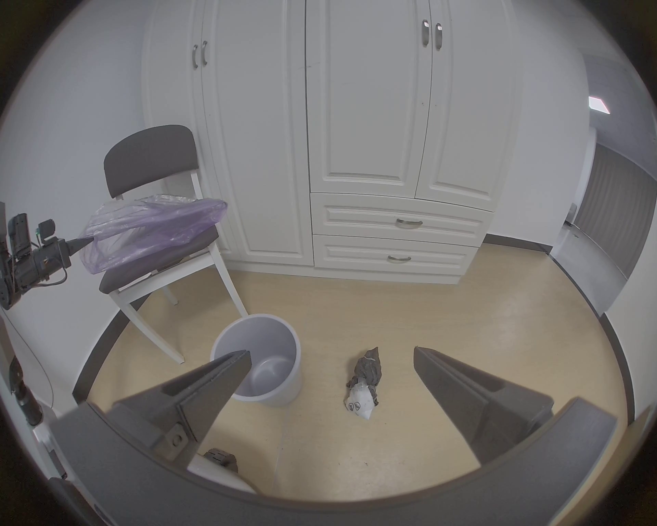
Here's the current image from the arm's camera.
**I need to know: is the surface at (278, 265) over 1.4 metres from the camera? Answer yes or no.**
No.

